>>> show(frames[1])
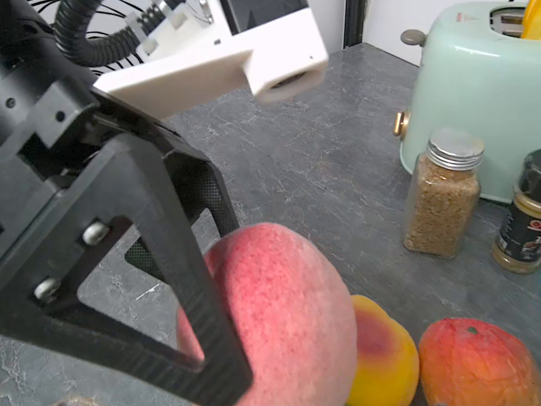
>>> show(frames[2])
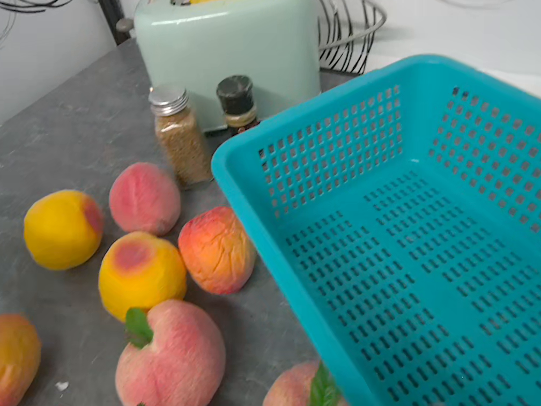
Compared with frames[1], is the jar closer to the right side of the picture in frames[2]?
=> no
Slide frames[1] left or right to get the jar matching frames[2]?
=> left
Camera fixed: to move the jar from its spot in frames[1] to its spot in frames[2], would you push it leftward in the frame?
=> yes
